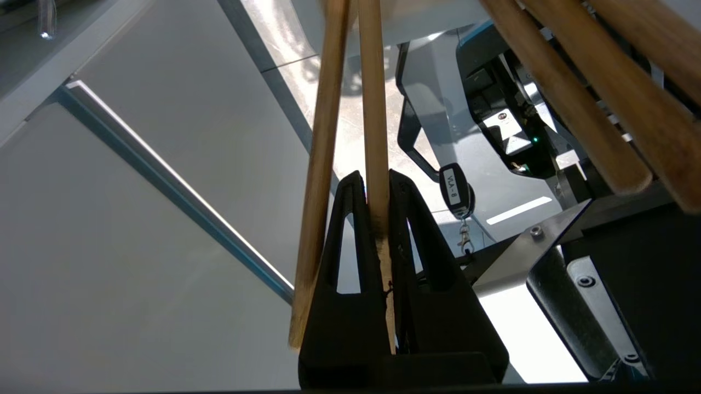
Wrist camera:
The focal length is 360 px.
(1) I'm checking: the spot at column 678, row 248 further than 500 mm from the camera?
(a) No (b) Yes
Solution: a
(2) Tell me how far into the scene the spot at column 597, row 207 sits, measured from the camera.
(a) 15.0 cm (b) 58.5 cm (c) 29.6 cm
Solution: c
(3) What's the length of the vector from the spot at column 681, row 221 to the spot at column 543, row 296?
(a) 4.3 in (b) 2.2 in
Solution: a
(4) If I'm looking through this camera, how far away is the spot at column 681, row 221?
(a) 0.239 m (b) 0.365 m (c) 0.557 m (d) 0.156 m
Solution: a
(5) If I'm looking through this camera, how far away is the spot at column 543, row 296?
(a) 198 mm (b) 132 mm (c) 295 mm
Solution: c
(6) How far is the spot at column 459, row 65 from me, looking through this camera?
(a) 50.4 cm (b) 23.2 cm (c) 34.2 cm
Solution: a
